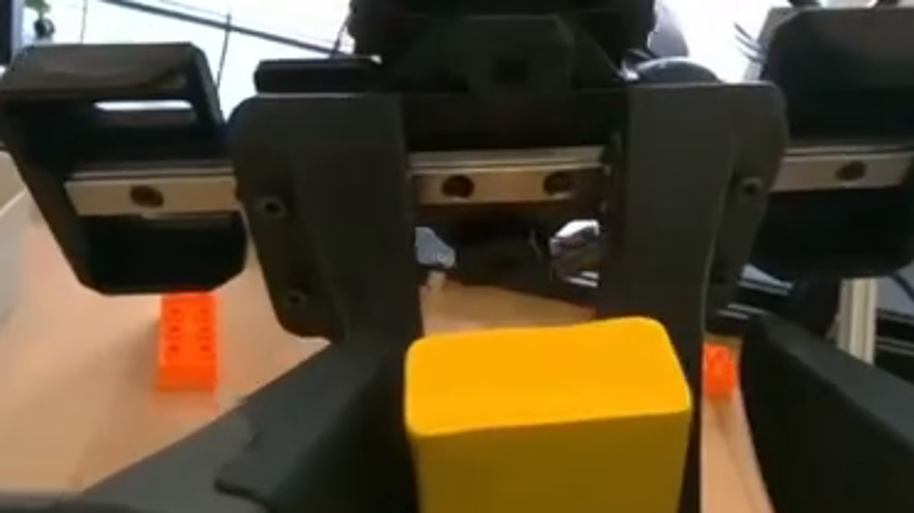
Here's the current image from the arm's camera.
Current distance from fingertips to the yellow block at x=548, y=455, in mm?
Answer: roughly 30 mm
